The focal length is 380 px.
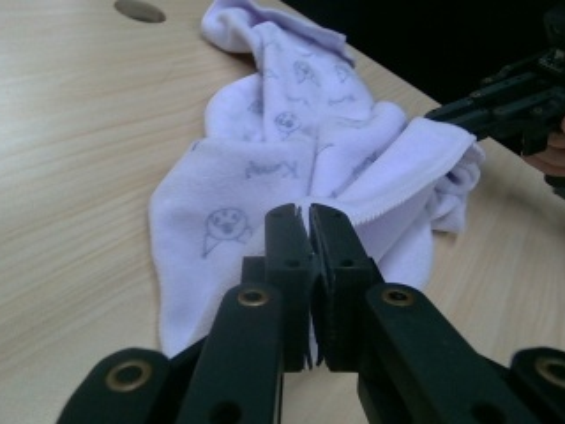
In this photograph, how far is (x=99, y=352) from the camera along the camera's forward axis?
0.501 ft

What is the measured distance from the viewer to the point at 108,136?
238 millimetres

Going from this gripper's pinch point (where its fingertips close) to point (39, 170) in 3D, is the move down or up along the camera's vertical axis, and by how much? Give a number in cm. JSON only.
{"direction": "up", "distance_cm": 3.0}

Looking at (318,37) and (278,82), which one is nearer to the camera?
(278,82)

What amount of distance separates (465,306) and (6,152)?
0.946ft

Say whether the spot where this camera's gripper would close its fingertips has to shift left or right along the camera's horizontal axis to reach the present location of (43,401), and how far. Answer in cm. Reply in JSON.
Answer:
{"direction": "left", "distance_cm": 9.2}

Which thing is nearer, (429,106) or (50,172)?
(50,172)

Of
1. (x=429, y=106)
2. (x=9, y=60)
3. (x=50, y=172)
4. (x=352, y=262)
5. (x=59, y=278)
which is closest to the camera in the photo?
(x=352, y=262)

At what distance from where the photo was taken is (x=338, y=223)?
0.099 meters

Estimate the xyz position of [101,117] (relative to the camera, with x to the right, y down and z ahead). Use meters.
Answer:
(-0.120, -0.062, 0.248)

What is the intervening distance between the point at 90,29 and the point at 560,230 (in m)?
0.463

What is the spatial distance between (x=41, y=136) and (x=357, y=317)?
0.723ft

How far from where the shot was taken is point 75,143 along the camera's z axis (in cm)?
22.4

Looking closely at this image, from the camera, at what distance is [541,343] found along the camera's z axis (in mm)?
252

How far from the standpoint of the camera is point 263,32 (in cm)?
34.5

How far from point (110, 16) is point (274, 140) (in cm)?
21.4

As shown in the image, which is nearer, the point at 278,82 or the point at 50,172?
the point at 50,172

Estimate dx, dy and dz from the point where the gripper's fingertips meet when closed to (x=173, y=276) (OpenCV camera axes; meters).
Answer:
(-0.056, 0.023, 0.065)

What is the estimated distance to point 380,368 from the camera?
68 millimetres

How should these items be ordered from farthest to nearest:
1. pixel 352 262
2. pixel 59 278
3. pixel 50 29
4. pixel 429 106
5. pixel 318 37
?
pixel 429 106 → pixel 318 37 → pixel 50 29 → pixel 59 278 → pixel 352 262

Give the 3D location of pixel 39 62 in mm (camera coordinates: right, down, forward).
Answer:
(-173, -106, 264)

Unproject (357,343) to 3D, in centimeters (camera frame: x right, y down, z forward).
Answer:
(1.5, 2.7, 7.8)

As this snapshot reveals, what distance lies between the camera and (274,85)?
0.302m

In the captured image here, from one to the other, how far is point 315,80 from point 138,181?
18.8cm

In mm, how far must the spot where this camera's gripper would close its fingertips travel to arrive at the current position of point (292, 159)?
105

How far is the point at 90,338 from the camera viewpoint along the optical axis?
0.155m

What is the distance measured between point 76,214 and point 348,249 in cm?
16.0
